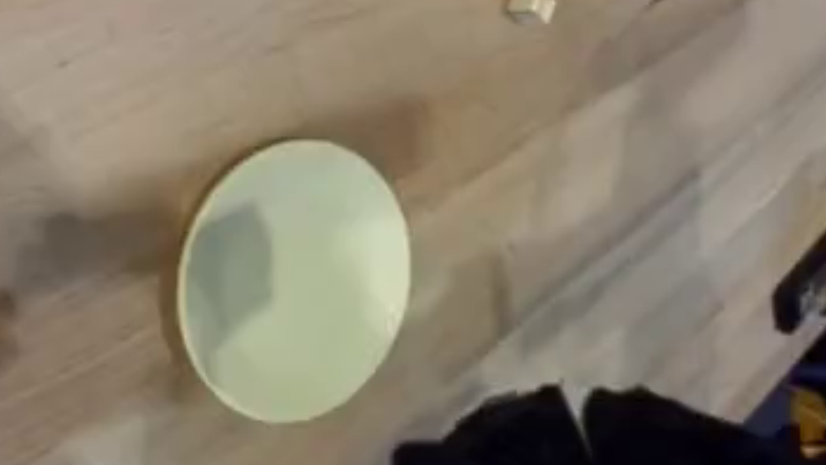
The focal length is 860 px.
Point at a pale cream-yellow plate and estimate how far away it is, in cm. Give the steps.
Location: (293, 289)
Opposite edges: (293, 142), (293, 421)
Size in pixels = 421 - 142 = 279 px
Actual size ≈ 11.4 cm
Depth = focal length × actual size / size in pixels = 860 × 11.4 / 279 = 35.1 cm
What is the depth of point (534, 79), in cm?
42.5
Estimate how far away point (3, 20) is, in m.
0.260
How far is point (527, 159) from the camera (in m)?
0.435
